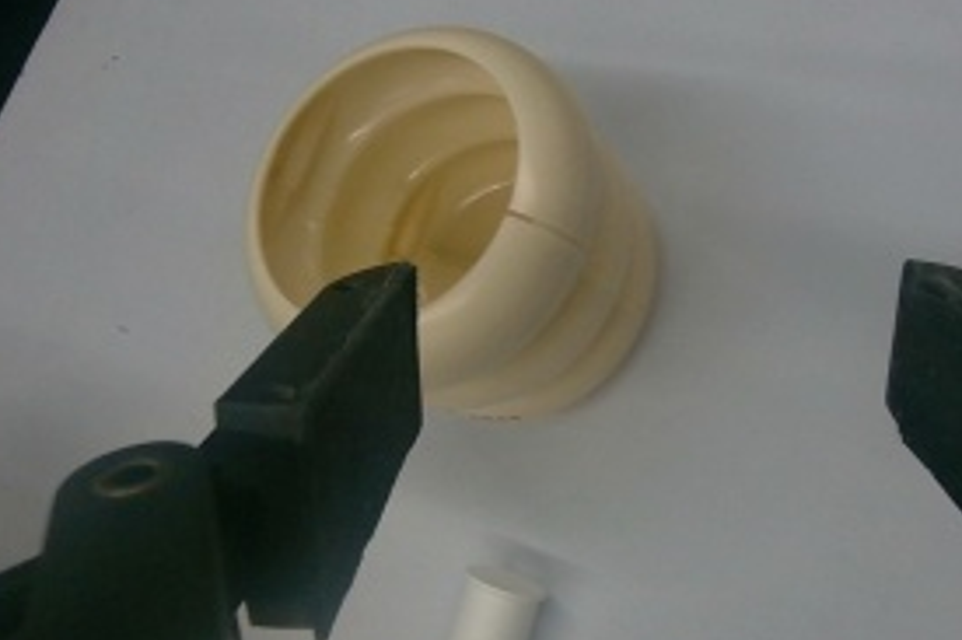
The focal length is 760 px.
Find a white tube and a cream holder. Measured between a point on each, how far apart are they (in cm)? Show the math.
White tube: at (494, 610), depth: about 22.7 cm
Cream holder: at (439, 166), depth: about 24.7 cm
Offset in the image plane: about 13.7 cm
Depth offset = 24.7 - 22.7 = 2.0 cm
Total distance = sqrt(offset in the image plane^2 + depth offset^2) = sqrt(13.7^2 + 2.0^2) = 13.8 cm
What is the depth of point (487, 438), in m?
0.270
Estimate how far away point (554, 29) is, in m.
0.317
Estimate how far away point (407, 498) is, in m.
0.273
